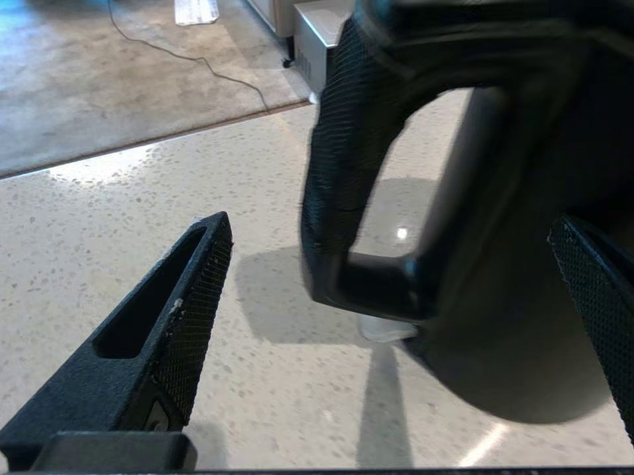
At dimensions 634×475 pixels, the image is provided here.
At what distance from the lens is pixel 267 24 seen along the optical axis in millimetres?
1997

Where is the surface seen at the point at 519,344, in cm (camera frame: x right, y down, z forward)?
(8.2, 4.3, 16.4)

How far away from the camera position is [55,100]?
170.5 cm

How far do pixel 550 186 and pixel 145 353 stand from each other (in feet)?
0.37

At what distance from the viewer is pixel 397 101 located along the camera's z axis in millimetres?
103

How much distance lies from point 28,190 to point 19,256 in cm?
5.8

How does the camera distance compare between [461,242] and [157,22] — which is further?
[157,22]

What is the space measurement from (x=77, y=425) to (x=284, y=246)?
214 mm

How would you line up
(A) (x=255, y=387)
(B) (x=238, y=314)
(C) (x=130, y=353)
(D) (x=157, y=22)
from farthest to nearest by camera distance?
1. (D) (x=157, y=22)
2. (B) (x=238, y=314)
3. (A) (x=255, y=387)
4. (C) (x=130, y=353)

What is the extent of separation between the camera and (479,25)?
92 millimetres

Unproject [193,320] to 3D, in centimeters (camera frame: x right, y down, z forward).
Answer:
(-2.7, 1.8, 9.5)

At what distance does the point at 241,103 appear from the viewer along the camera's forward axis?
166.7cm

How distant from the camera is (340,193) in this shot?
0.13 metres

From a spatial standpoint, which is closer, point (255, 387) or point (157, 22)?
point (255, 387)

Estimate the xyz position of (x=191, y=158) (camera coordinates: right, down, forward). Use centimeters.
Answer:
(-9.2, -5.9, 32.8)

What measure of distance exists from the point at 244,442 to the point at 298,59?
1.71m

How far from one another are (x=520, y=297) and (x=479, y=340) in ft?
0.12

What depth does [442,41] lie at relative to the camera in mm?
93

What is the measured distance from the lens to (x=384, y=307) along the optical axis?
0.18 meters

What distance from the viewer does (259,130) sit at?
34.9 cm

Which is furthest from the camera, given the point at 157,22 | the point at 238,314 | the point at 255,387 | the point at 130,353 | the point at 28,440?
the point at 157,22

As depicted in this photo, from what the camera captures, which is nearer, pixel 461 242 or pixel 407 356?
pixel 461 242

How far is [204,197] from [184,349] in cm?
22.7
